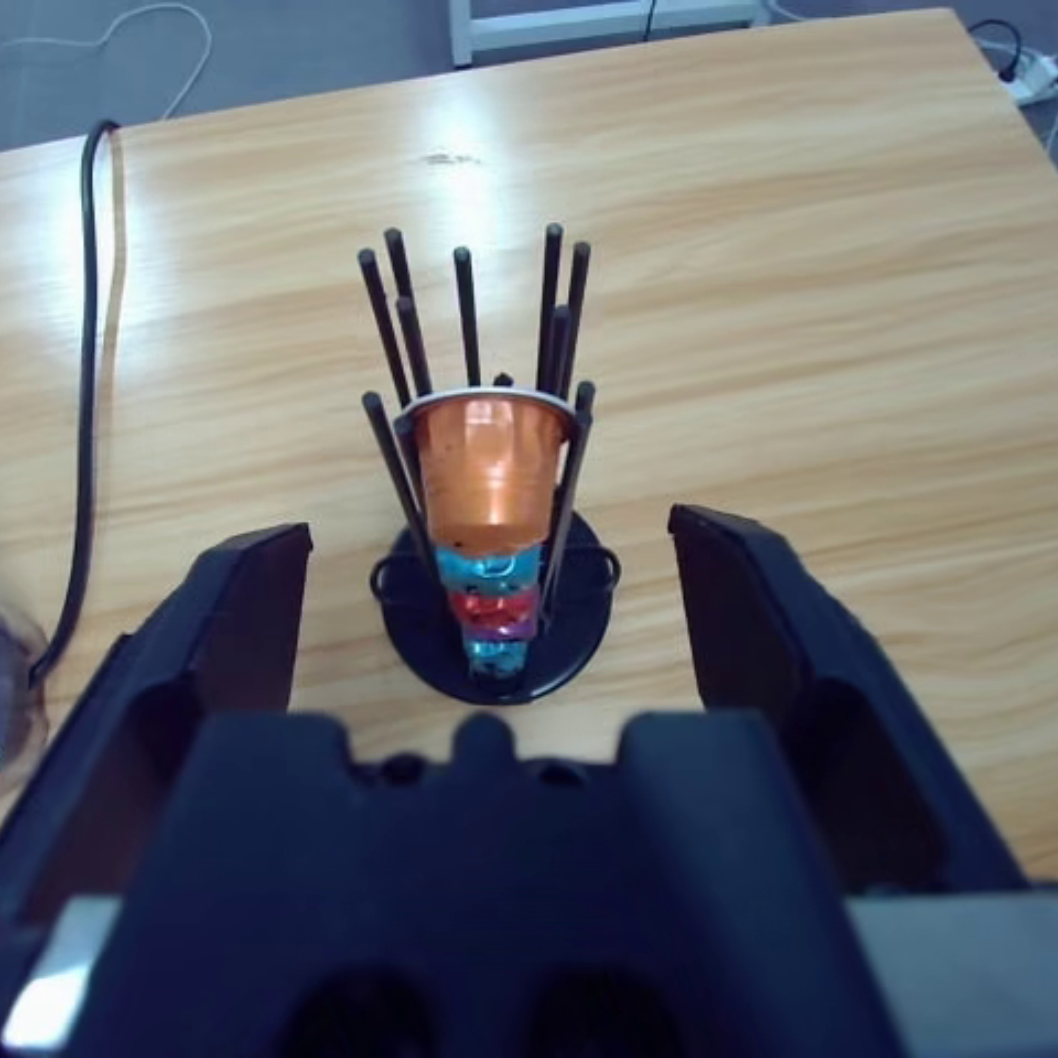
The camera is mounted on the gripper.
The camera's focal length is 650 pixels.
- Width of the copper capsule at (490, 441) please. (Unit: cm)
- Around 2.6cm, I'd say.
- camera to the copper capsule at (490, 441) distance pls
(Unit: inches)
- Approximately 4.7in.
